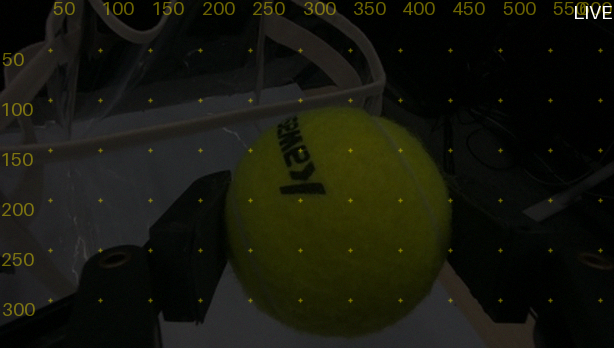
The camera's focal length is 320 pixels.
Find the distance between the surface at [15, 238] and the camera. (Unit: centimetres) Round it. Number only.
16
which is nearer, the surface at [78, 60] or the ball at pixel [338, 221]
ball at pixel [338, 221]
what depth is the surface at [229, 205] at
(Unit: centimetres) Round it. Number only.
8
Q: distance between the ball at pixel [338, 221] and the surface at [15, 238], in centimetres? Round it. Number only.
19
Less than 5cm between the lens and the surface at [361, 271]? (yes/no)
No.
